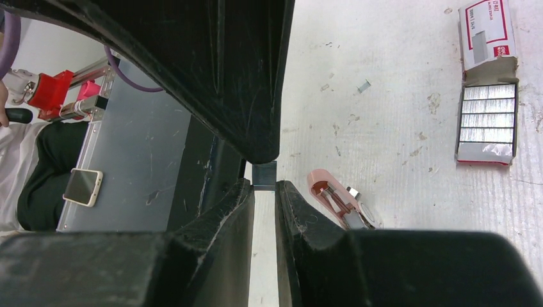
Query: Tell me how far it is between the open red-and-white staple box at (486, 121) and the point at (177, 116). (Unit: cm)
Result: About 45.1 cm.
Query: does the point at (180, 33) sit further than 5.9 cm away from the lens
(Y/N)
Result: Y
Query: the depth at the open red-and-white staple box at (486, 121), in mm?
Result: It's 230 mm away.
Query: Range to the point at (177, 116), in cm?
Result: About 51.1 cm from the camera.
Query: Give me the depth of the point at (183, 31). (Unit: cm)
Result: That's 8.7 cm.
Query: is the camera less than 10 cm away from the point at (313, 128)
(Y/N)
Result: N
